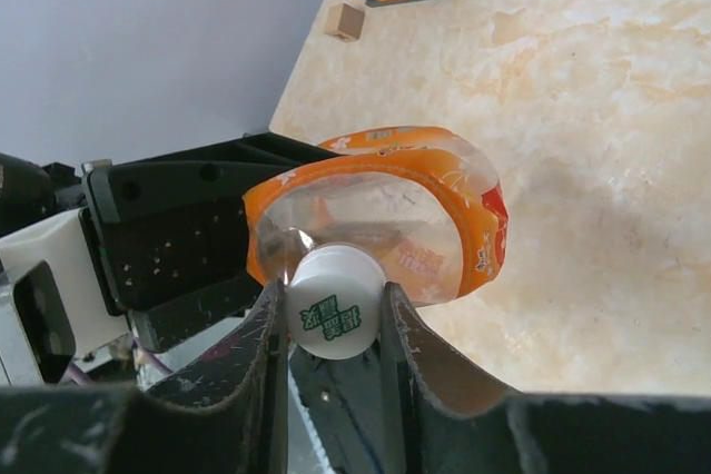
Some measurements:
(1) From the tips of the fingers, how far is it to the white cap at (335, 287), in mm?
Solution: 17 mm
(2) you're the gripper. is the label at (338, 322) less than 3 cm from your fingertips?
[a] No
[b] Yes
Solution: b
